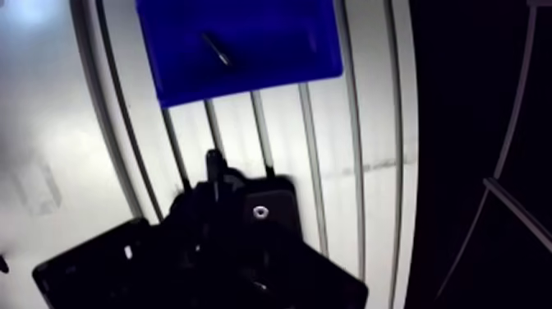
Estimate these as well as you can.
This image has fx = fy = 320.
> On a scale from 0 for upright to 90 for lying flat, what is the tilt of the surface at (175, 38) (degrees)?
about 42 deg
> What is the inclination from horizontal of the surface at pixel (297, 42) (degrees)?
about 3 deg
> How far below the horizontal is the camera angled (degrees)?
about 68 deg
